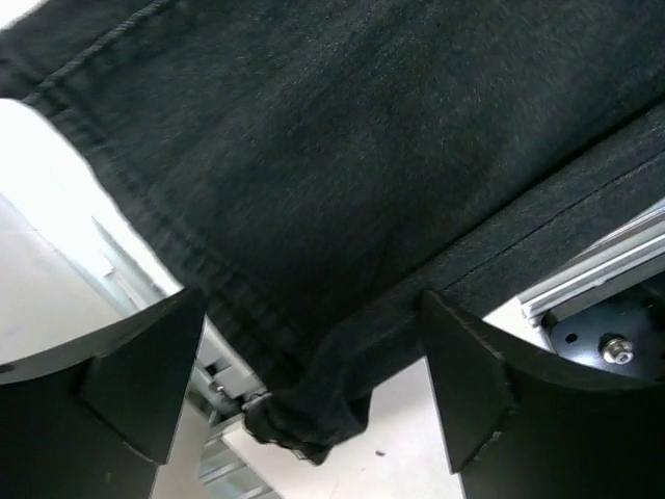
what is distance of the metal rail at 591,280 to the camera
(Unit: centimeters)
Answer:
21.1
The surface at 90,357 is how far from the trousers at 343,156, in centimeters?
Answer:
11.7
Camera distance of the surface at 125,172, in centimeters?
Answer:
16.3
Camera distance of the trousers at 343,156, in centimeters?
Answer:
16.6
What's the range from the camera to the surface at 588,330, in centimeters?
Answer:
21.7
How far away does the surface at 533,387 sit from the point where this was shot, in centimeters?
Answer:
6.8
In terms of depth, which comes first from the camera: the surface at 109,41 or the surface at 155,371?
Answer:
surface at 155,371
